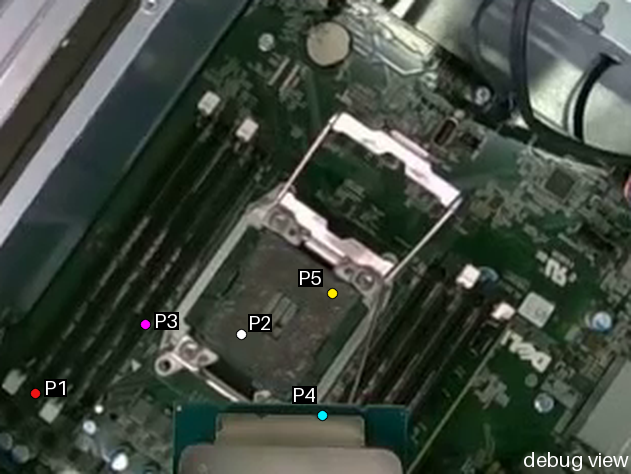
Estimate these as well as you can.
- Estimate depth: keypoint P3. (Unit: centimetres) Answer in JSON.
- {"result_cm": 35.9}
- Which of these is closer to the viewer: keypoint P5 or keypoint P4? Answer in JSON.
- {"result": "keypoint P4"}
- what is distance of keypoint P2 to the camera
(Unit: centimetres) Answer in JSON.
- {"result_cm": 36.1}
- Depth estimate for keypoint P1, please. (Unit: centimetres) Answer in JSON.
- {"result_cm": 34.7}
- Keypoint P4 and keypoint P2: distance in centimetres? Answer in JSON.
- {"result_cm": 19.8}
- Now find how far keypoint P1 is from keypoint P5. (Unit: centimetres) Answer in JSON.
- {"result_cm": 13.7}
